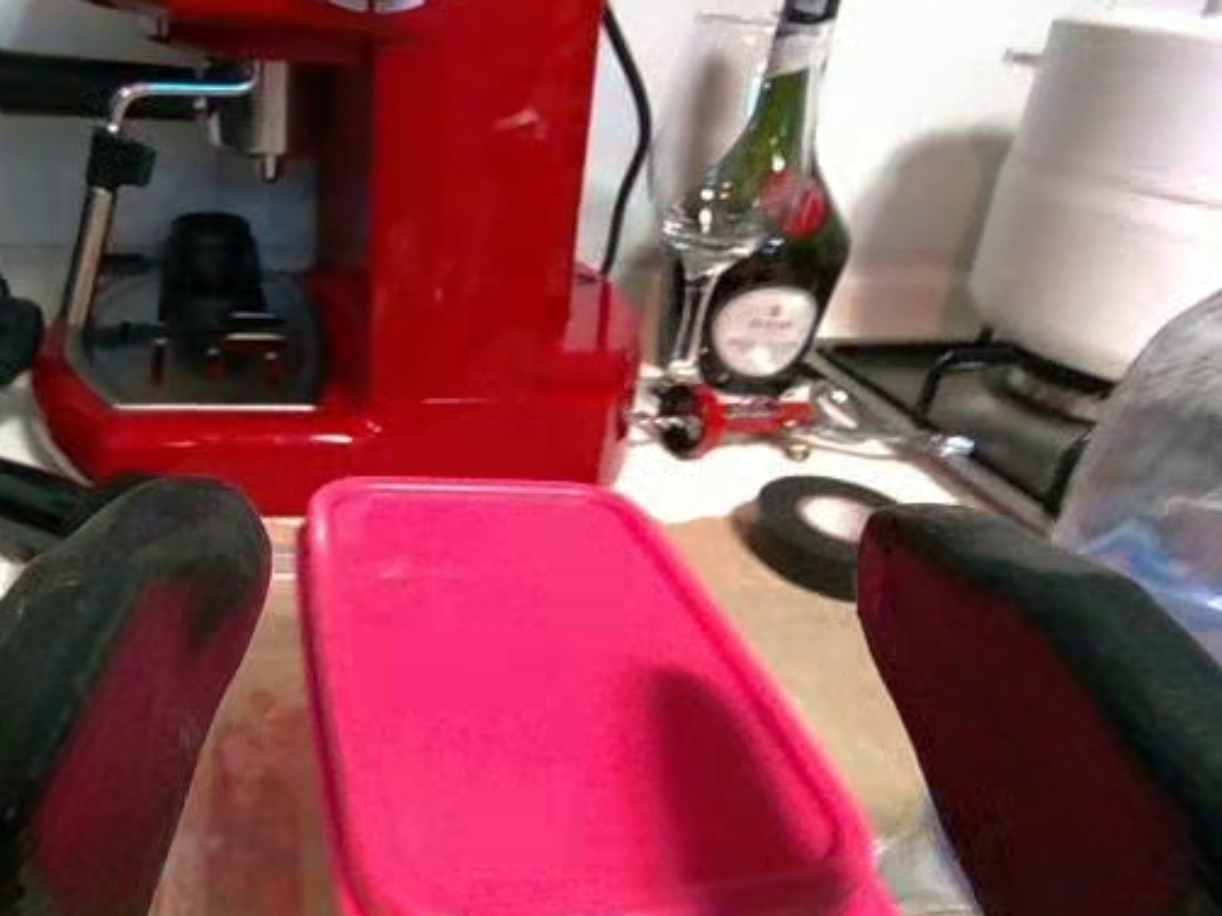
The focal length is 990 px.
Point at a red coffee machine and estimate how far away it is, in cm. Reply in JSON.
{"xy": [372, 146], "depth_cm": 35.9}
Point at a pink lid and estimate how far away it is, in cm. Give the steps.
Position in the image: (552, 727)
Opposite edges: (316, 760), (777, 687)
Size in the image = sqrt((777 - 316)**2 + (760 - 687)**2) = 467 px
Physical size ~ 6.4 cm
Distance = focal length * physical size / size in the image = 990 * 6.4 / 467 = 13.6 cm
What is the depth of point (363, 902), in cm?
10.8
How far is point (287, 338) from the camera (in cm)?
47.5
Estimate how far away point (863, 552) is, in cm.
10.2
